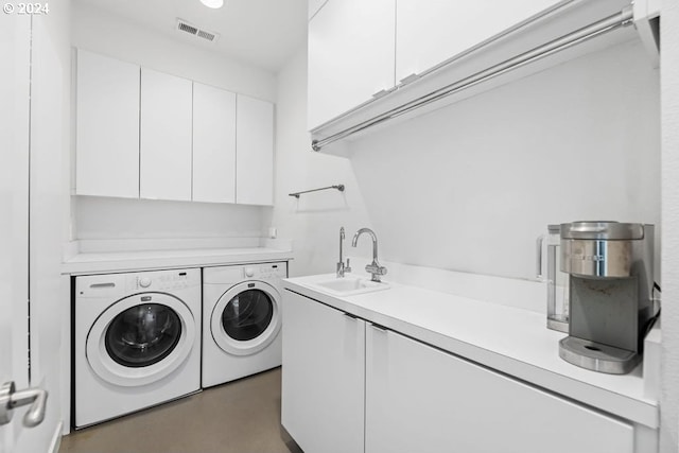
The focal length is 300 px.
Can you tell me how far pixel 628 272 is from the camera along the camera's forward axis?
65cm

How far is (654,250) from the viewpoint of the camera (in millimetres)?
801

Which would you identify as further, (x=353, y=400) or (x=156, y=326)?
(x=156, y=326)

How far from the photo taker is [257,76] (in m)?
3.02

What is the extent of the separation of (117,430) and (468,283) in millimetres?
2207

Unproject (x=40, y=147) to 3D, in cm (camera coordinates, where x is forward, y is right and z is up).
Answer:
(95, -96, 25)

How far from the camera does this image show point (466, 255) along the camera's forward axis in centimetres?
137

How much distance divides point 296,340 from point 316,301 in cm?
29

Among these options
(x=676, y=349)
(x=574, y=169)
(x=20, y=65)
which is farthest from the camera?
(x=574, y=169)

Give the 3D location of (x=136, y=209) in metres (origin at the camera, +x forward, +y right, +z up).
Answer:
(2.61, -1.78, 0.15)

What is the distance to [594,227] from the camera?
2.18 feet

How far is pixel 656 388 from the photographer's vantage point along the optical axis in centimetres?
54

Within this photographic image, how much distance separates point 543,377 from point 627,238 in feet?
1.17

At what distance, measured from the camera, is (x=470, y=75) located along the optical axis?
3.66ft

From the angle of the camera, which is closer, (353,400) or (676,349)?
(676,349)

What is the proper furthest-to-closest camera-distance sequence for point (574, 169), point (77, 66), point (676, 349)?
1. point (77, 66)
2. point (574, 169)
3. point (676, 349)

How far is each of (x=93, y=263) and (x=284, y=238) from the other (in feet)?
4.69

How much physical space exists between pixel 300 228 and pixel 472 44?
1.93 meters

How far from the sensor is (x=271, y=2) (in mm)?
2152

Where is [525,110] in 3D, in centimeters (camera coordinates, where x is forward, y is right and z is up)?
(116, 73, 45)

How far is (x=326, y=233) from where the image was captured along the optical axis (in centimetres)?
230

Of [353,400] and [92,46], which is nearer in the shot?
[353,400]

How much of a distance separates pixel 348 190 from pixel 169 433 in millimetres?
1858
